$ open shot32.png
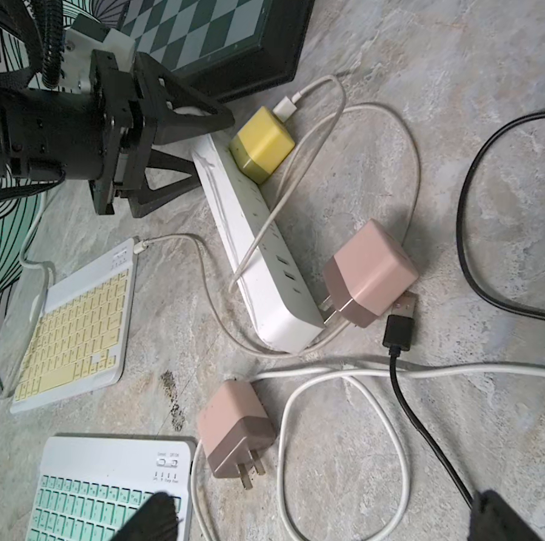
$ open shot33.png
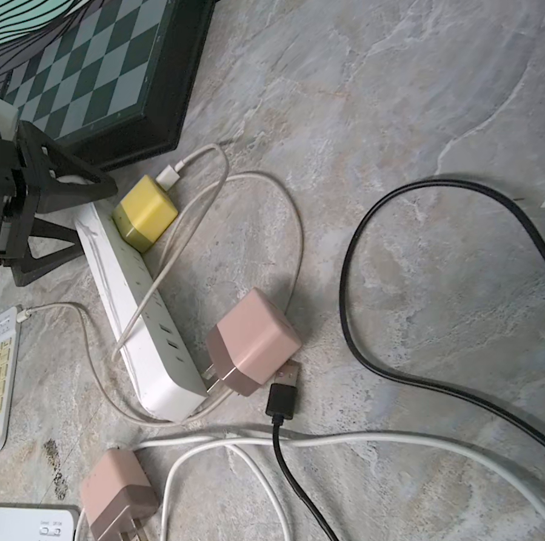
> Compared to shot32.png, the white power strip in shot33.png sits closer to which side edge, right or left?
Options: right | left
left
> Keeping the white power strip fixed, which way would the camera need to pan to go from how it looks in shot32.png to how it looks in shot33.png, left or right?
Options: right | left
right
